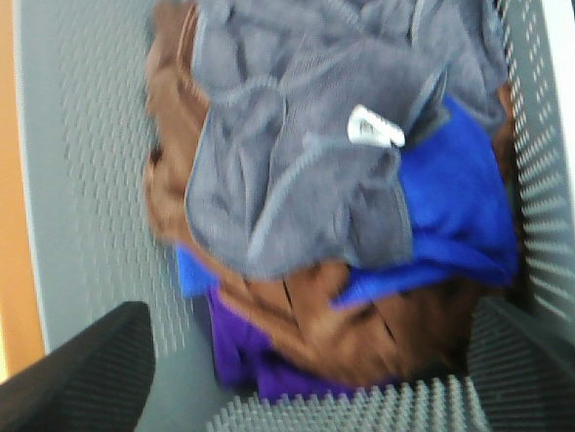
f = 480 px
How far is the white tag at (367, 128) displaced sideways from the gripper fingers? In cm, please. Answer in a sentence.
=> Lining my fingers up with the white tag at (367, 128) takes a sideways move of 3.1 centimeters right.
Which vertical way does the arm shift, in its camera's picture, to aim straight at the white tag at (367, 128)? Answer in a sentence.
=> Going by the hand-eye camera, the hand must shift toward the white tag at (367, 128) up.
How much further along its pointing direction must the tool tip go to reach the level of the white tag at (367, 128)? In cm, please. Answer in a sentence.
=> To be level with the white tag at (367, 128), the gripper must still advance 13.9 centimeters.
